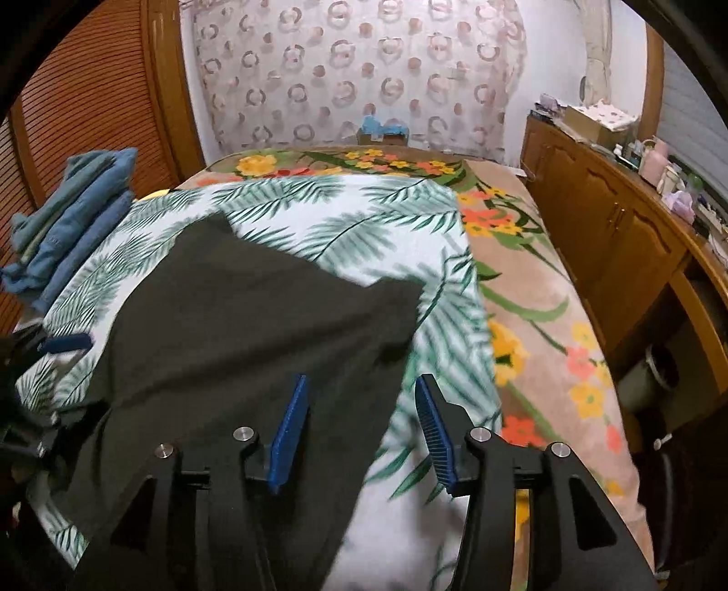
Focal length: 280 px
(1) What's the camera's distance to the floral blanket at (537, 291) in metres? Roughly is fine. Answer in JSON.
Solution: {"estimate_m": 0.53}
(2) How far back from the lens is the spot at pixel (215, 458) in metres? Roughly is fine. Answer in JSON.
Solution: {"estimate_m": 0.06}
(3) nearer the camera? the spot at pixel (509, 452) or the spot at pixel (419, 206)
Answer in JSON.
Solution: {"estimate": "spot at pixel (509, 452)"}
